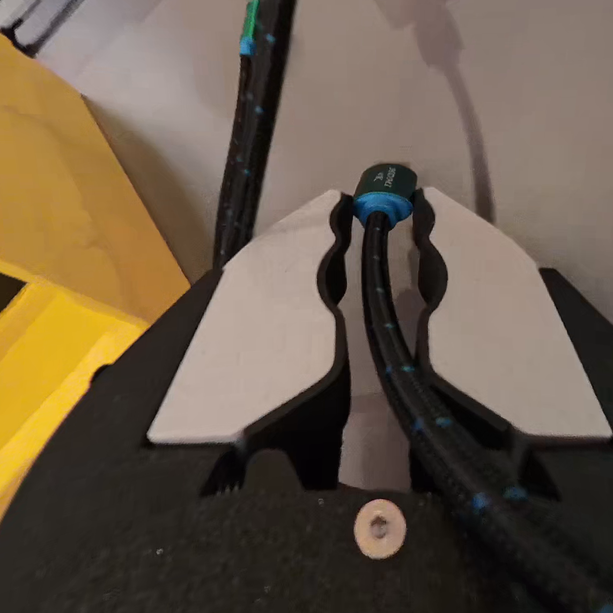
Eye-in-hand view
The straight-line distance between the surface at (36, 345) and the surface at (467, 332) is 0.295m.
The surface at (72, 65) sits 0.381m from the camera.
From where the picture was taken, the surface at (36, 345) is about 0.305m away.
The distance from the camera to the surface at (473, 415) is 0.066m.
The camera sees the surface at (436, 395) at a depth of 0.070m.
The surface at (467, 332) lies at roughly 0.076m from the camera.
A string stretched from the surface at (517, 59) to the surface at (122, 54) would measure 0.311m.
